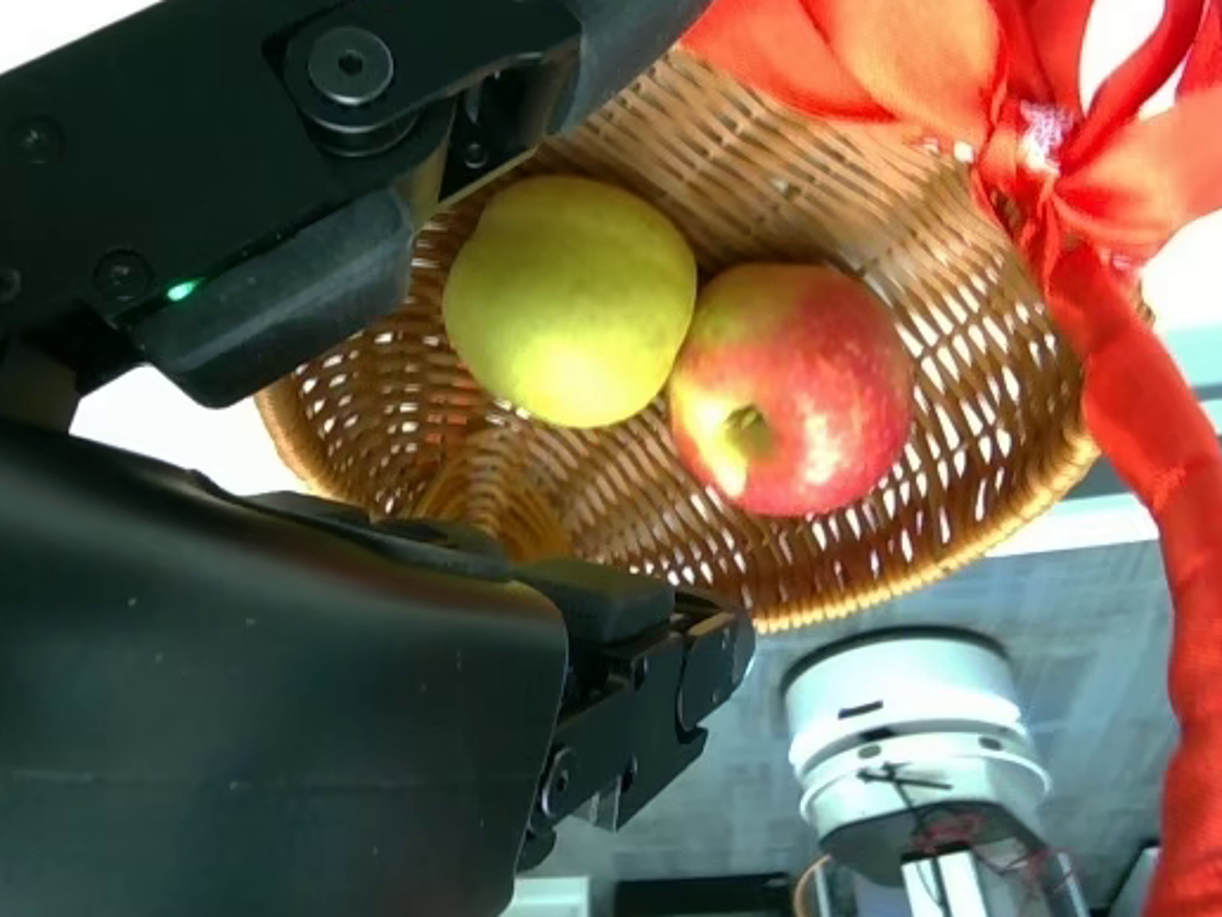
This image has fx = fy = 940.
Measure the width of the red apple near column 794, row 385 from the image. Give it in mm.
Somewhere near 59 mm.
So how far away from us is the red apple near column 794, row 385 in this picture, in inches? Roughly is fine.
I'd estimate 9 in.
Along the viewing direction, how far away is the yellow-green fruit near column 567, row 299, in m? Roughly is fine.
Maybe 0.22 m.
